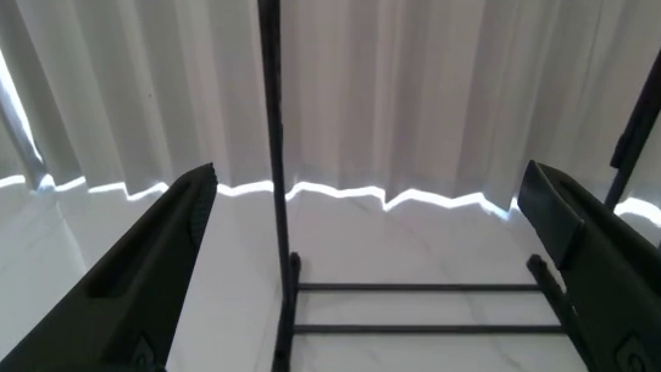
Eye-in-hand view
please estimate depth for pixel 416,199
I need it in m. 1.47 meters, roughly.
In the actual world, pixel 506,105 is how far from pixel 260,192 in m? Around 0.90 meters.
Say whether pixel 1,67 is located less than 1.9 meters from the camera that shot this. (Y/N) Y.
How far does pixel 260,192 lie from the point of view of this shot in m? Maybe 1.47 meters.
How far away from the viewer does pixel 57,200 sit in m? Somewhere near 1.42 meters.
If I'm looking through this camera, how far away is pixel 506,105 in m? 1.28 meters or so.
